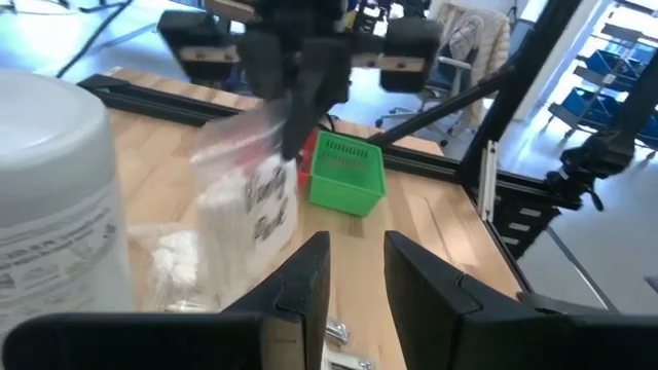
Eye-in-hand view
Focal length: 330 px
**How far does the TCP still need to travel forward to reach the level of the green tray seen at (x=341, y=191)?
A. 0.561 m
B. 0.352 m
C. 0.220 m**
B

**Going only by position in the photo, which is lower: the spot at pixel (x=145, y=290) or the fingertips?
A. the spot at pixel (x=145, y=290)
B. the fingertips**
A

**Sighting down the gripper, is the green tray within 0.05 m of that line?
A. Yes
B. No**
B

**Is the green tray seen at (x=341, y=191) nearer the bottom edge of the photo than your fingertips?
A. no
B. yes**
A

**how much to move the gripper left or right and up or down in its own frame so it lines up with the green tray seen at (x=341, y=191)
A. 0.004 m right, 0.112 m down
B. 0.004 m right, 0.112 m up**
A

